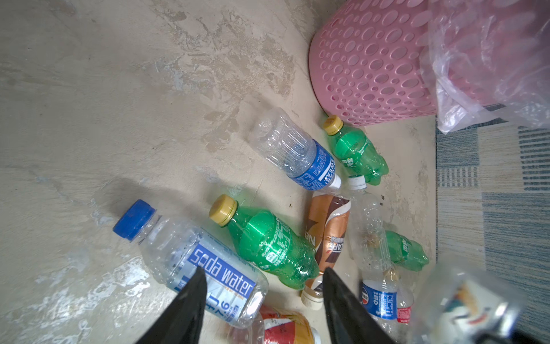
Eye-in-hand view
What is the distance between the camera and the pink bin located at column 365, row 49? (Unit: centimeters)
Close to 26 cm.
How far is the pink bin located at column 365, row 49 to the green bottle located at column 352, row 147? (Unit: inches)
~5 in
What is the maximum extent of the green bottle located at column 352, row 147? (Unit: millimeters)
About 148 mm, I think.
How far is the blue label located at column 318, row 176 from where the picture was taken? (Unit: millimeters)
Somewhere near 266 mm.
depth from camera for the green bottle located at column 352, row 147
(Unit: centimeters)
I'd estimate 33 cm.
